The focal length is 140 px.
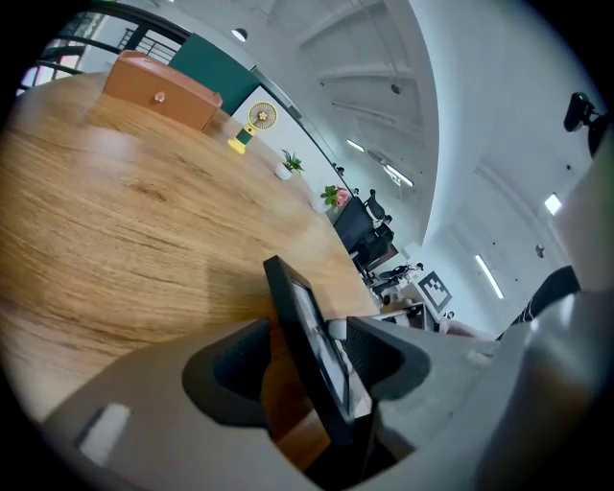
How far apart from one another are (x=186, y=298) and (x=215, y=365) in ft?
0.251

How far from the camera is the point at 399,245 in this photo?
4.147 metres

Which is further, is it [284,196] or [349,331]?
[284,196]

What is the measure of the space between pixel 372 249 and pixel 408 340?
185.4cm

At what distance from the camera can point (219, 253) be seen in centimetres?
13.5

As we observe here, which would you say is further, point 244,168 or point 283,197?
point 283,197

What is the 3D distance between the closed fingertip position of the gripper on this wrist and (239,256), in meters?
0.106

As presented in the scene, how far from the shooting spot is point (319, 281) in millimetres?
268

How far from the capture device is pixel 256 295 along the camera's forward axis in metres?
0.142

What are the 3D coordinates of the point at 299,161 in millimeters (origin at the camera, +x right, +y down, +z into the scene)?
(-31, -306, 471)

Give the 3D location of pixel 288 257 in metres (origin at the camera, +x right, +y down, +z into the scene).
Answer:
(-0.033, 0.017, 0.233)

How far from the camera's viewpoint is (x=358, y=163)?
4.821 m

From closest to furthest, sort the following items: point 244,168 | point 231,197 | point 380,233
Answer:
point 231,197
point 244,168
point 380,233

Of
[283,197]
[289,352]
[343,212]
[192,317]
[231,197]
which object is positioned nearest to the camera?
[192,317]

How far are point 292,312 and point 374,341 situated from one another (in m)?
0.056

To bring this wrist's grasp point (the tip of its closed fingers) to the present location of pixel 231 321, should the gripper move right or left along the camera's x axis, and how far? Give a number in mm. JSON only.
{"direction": "left", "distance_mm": 72}

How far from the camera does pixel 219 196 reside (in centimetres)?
18.0

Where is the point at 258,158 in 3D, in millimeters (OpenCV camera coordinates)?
(-164, -292, 419)

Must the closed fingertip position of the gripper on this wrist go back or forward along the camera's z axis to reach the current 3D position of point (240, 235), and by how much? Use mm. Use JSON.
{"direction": "forward", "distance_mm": 65}

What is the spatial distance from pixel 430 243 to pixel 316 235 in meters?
4.986

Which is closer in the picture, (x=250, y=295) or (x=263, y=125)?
(x=250, y=295)

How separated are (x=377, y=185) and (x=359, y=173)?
0.878 meters

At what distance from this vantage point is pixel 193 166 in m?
0.163

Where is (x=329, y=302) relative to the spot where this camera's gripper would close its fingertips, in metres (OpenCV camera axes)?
(0.030, 0.047, 0.140)

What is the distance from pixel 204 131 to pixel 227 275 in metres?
0.355

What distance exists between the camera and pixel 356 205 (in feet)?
4.023

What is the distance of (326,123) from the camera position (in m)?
4.284
